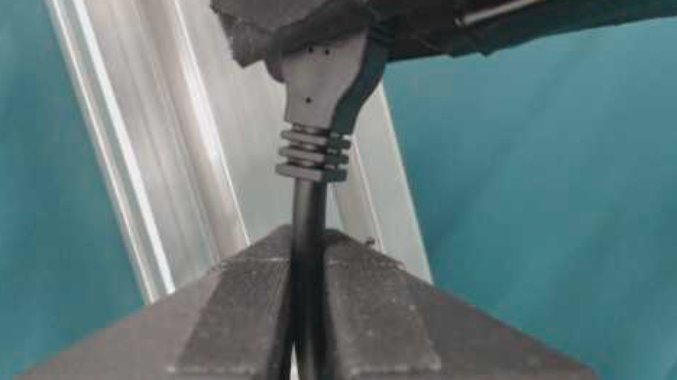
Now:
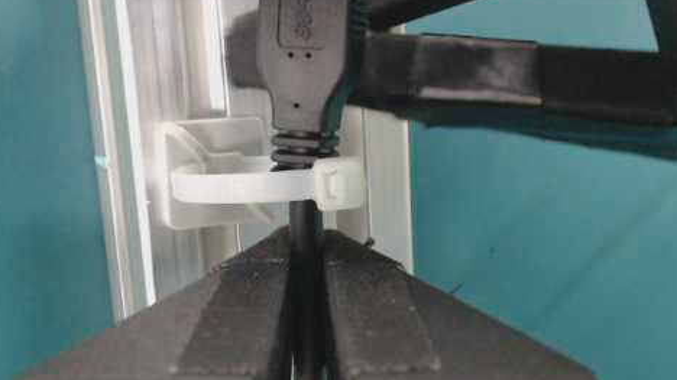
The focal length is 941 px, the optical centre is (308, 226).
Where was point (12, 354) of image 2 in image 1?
out of view
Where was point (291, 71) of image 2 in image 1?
moved
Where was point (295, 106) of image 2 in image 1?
moved
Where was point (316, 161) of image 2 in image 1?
moved
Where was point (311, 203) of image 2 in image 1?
moved
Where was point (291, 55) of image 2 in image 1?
moved
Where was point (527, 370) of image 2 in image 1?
on the gripper
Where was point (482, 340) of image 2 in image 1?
on the gripper
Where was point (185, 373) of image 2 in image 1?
on the gripper
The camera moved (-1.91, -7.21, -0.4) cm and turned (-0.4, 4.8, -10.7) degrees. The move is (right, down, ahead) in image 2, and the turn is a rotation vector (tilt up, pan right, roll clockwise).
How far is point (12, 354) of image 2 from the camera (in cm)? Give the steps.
Match in image 1: out of view, so can't triangulate
Estimated depth ≈ 19.3 cm
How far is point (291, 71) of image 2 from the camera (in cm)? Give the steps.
Match in image 1: it moved, so can't triangulate
Estimated depth ≈ 12.7 cm
